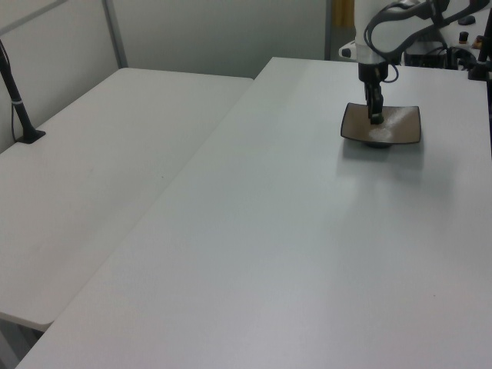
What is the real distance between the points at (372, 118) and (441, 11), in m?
0.385
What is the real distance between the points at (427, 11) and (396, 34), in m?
0.075
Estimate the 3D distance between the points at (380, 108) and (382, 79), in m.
0.074
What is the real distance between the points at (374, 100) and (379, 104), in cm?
2.2
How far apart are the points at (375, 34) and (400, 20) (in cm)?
6.1
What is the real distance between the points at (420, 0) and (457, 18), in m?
0.164
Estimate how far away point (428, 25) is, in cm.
97.3
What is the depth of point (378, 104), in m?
1.227
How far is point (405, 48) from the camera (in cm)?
102.6
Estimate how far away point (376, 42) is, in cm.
104.1
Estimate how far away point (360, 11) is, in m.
1.118
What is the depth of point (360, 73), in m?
1.221
